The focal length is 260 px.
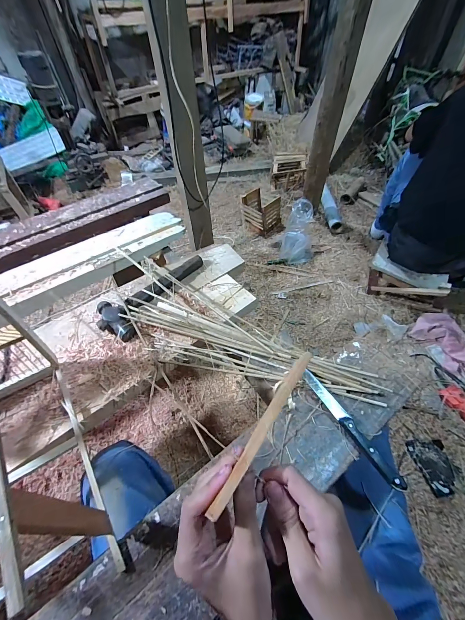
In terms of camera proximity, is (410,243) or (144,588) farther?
(410,243)

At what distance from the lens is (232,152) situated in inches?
92.80

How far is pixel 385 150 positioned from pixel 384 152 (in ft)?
0.06

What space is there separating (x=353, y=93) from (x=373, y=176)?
0.61 meters

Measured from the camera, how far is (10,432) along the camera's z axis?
429 mm

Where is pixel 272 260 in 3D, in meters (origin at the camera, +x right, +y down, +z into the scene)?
(0.222, -0.275, 1.463)

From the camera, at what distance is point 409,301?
1281 millimetres

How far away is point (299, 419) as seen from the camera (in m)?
0.42

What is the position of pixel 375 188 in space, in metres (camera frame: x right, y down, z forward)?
(1.111, -0.940, 2.048)

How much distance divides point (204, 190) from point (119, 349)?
0.89 metres

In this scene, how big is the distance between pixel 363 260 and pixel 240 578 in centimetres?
156.4

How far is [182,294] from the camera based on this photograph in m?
0.61

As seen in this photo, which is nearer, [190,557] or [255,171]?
[190,557]

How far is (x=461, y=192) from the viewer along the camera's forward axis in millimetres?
1065

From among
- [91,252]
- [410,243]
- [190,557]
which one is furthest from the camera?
[410,243]

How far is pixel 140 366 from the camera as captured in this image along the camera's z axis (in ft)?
1.63

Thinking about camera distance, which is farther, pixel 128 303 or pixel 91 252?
pixel 91 252

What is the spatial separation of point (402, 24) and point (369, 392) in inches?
98.10

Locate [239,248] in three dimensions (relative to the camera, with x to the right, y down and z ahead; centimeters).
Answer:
(4.4, -36.4, 156.6)

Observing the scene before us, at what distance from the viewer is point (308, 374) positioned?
0.46 metres

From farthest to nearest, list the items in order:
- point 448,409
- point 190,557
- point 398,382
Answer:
point 448,409 → point 398,382 → point 190,557

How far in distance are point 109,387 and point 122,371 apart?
0.113 feet

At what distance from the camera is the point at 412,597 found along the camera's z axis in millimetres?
343
